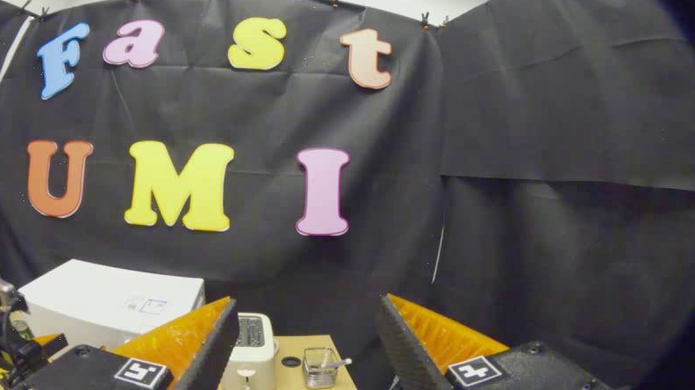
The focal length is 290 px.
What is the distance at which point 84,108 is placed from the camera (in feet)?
1.999

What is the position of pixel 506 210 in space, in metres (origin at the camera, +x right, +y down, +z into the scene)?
(0.465, 0.050, 0.726)

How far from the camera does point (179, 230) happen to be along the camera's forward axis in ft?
2.488

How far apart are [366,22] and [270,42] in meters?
0.404

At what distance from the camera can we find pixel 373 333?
97.3 cm

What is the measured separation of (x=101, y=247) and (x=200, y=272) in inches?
14.50

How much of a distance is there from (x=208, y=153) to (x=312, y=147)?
13.03 inches

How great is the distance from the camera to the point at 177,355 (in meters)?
0.076

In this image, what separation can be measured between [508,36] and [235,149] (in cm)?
99.3

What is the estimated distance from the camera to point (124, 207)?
2.250 feet

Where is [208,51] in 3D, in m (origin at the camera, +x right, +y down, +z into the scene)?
(-0.454, -0.570, 0.771)

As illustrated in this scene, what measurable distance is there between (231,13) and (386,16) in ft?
2.044

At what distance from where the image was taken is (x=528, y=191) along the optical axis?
0.655m

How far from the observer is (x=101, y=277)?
46.6 centimetres

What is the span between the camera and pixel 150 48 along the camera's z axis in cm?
68.1

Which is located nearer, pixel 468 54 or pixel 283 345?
pixel 283 345

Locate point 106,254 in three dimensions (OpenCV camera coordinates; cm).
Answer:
(-77.5, 23.3, 65.6)

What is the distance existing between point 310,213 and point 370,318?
50.9 cm

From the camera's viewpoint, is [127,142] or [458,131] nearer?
[127,142]

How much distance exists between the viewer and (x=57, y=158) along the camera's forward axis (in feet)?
1.896

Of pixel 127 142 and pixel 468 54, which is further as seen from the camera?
pixel 468 54
